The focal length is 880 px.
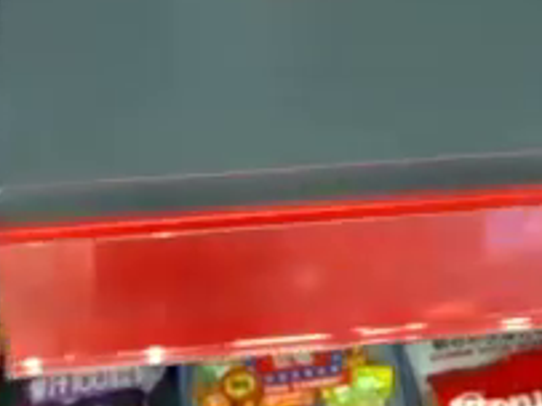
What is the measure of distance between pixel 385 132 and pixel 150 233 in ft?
0.225

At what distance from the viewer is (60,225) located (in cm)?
21.8

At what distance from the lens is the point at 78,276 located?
22.0 cm

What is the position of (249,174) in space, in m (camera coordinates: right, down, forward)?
(-0.006, -0.007, 0.224)

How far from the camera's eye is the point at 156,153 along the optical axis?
22.9cm

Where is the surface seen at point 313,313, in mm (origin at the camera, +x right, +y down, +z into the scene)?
(10, 29, 231)

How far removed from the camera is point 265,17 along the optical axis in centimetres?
27.2

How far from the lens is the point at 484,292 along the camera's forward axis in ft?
0.772

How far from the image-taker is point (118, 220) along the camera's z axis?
0.720 ft

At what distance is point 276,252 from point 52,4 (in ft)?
0.380

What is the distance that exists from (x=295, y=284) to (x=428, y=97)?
0.066 meters

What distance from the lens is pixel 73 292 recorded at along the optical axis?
221 mm

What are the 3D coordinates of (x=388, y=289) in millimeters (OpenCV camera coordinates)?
(30, 23, 231)

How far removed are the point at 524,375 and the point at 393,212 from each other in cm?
42.7

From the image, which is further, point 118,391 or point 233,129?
point 118,391

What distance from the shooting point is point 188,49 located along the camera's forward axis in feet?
0.855

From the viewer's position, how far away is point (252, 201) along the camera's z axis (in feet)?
0.737

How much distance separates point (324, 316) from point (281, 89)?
2.55 inches

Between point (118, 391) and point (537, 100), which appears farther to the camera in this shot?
point (118, 391)

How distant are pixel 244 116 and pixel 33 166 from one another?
58mm
